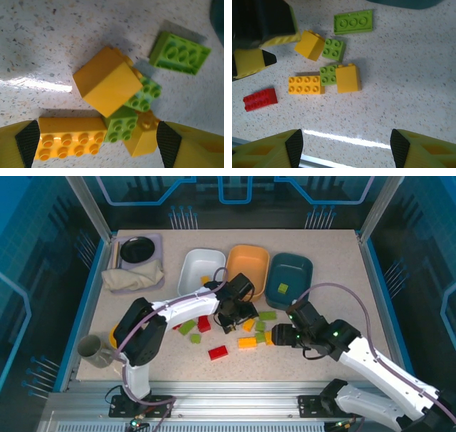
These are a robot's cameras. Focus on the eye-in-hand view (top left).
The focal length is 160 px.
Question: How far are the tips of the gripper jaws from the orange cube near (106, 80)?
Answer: 3.1 cm

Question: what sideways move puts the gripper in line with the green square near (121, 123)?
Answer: right by 2.4 cm

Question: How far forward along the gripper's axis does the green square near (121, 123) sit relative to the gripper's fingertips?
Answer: 4.6 cm

